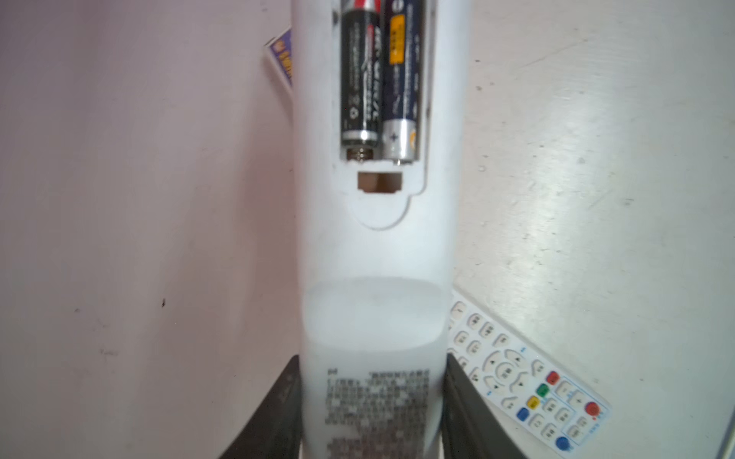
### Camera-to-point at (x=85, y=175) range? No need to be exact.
10 inches

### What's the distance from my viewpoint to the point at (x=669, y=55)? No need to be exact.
7 inches

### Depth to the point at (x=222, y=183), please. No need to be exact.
9 inches

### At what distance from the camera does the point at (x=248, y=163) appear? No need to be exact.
9 inches

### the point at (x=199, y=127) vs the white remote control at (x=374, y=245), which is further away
The point at (x=199, y=127)

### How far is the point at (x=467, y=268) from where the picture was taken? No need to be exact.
8 inches

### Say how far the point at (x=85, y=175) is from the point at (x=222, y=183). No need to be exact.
6 inches

